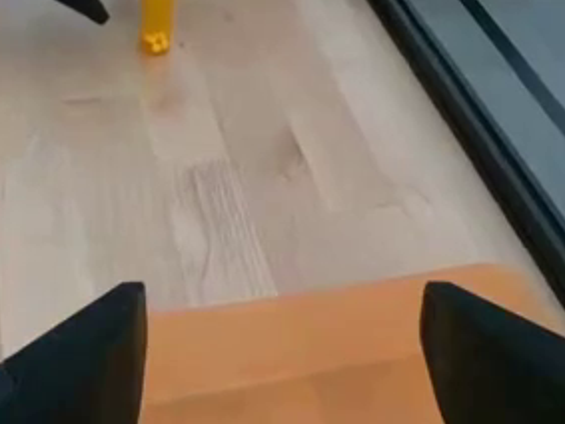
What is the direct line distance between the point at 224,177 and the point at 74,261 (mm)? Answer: 103
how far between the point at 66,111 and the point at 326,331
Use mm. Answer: 217
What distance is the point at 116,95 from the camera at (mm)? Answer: 410
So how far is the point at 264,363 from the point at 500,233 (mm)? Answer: 178
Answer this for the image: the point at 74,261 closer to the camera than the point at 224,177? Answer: Yes.
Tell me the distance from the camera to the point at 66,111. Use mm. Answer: 392
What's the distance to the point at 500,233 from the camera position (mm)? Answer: 400
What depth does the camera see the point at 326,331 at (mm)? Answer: 292
